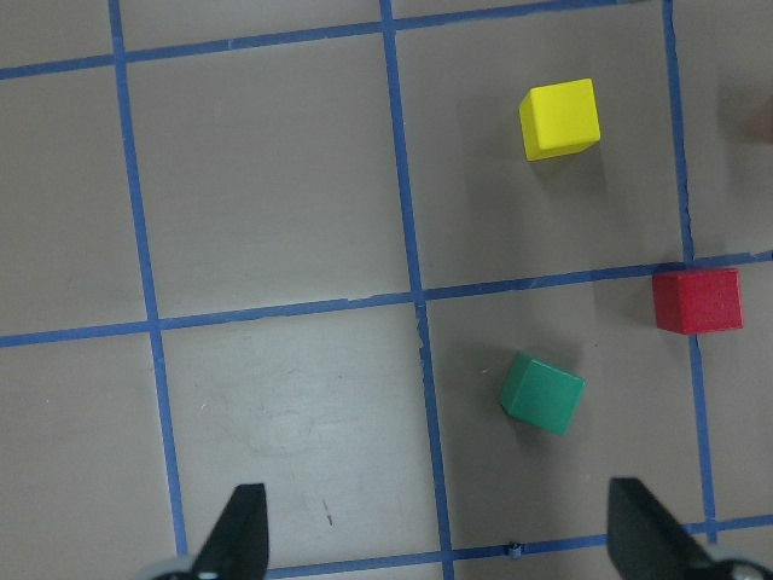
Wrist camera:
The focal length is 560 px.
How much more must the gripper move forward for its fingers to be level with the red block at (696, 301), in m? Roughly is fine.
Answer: That'd be 0.29 metres.
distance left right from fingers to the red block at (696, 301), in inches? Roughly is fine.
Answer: Looks like 9 inches right.
